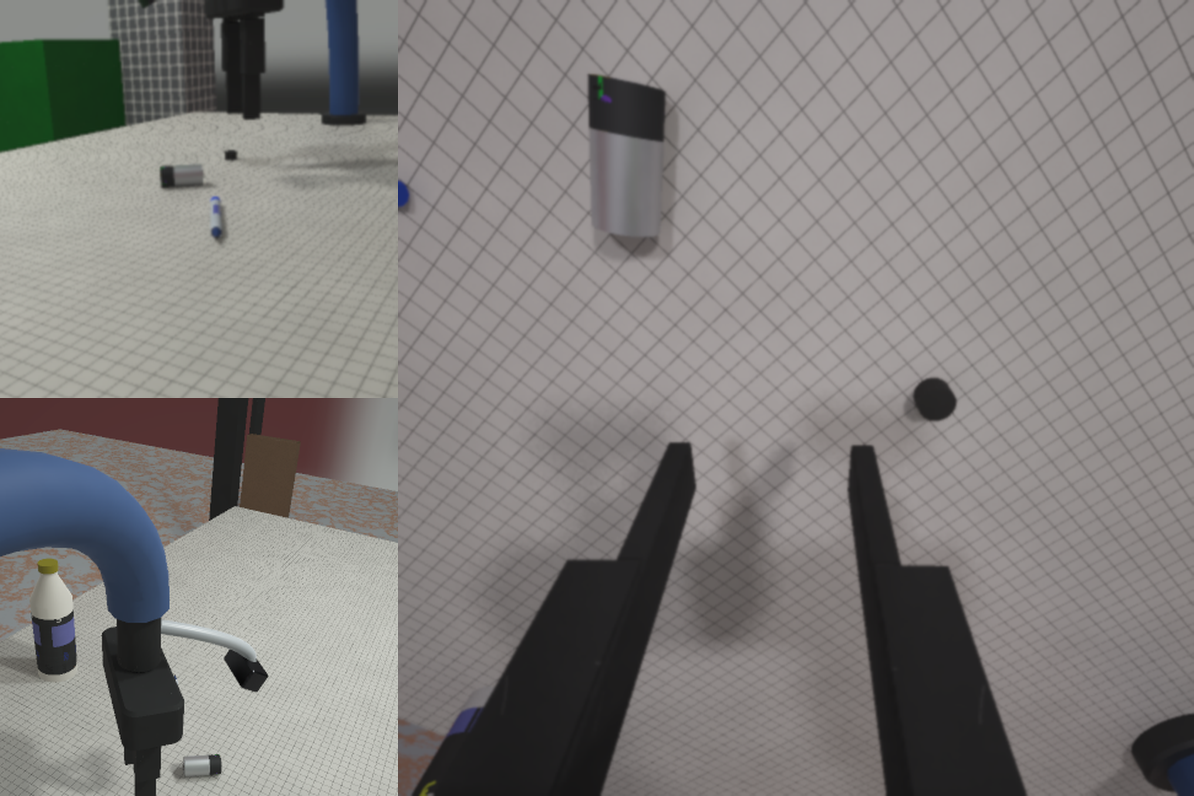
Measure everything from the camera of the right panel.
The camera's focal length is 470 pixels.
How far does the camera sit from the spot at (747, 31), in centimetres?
It's roughly 16.8cm from the lens.

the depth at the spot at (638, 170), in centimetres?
Roughly 16.8cm.

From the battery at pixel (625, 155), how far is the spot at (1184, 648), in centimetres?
It comes to 46.7cm.

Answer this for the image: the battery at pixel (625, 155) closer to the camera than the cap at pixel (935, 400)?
Yes.

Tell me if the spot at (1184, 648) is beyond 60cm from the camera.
No.

